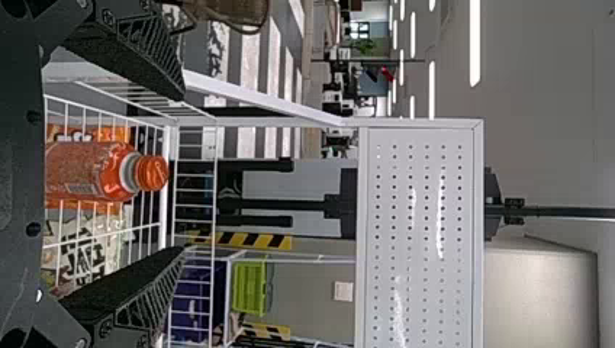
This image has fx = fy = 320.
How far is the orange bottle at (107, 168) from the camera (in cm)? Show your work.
Real size: about 6.0 cm
Edges: (107, 142), (107, 200)
Size in the image = 200 - 142 = 58 px
Distance from the camera = focal length * real size / size in the image = 320 * 6.0 / 58 = 33.1 cm
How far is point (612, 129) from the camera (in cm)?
195.0
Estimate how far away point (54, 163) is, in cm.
31.7
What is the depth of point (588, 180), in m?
2.072
